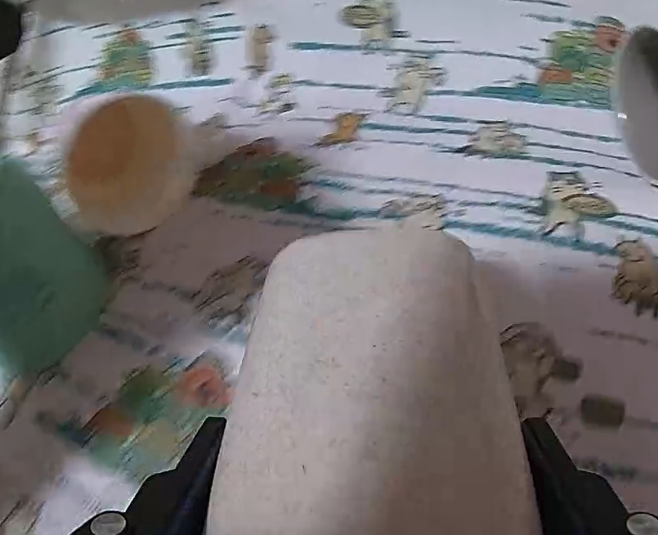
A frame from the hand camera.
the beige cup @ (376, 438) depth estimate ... 8.3 cm
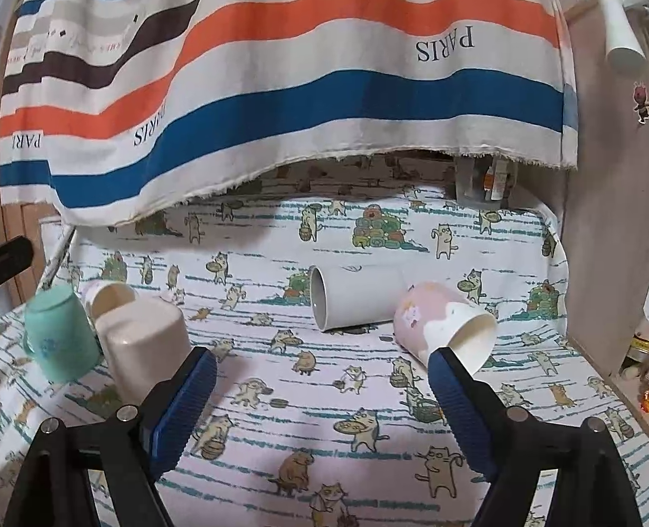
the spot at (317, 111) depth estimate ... 35.9 cm
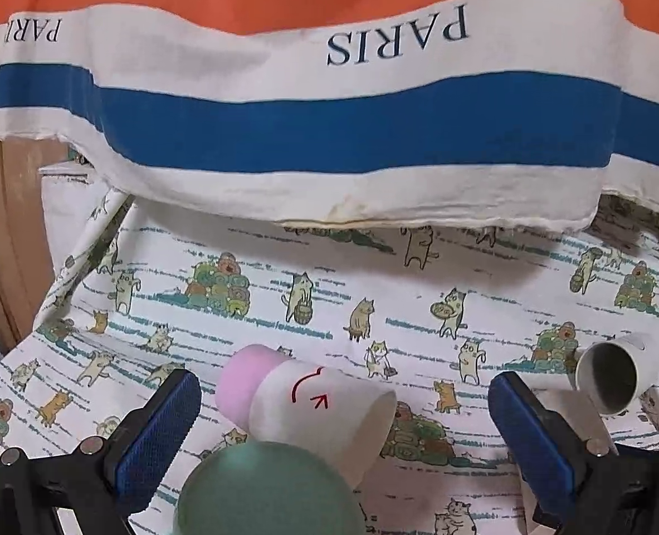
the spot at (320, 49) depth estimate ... 24.7 cm
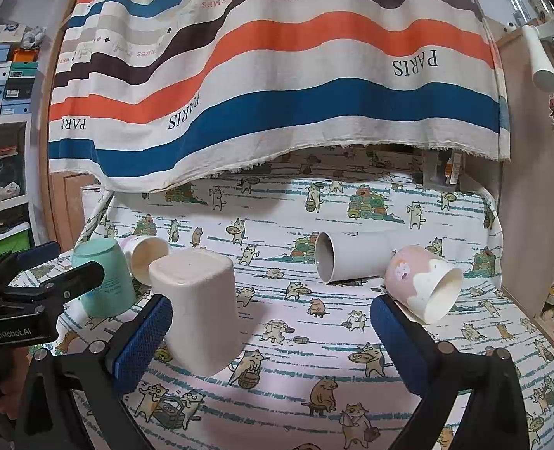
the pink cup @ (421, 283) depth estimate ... 24.1 cm
